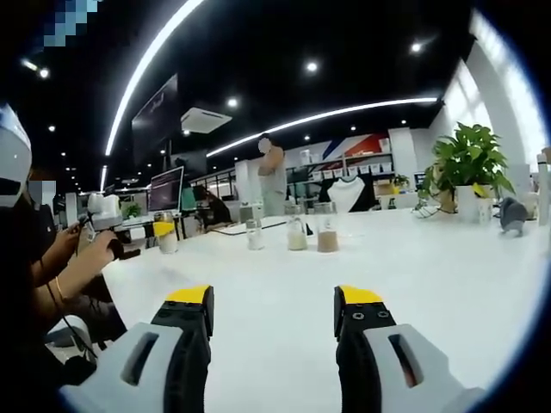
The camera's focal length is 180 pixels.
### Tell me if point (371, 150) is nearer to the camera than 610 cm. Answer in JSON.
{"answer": true}

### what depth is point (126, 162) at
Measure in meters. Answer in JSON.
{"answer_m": 4.163}

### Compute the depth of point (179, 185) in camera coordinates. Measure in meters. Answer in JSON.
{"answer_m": 0.838}

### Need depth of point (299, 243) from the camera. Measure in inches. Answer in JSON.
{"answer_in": 18.8}

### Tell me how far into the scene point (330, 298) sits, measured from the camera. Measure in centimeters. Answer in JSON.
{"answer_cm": 23.0}

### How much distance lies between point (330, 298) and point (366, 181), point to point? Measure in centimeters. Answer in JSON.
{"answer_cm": 109.9}

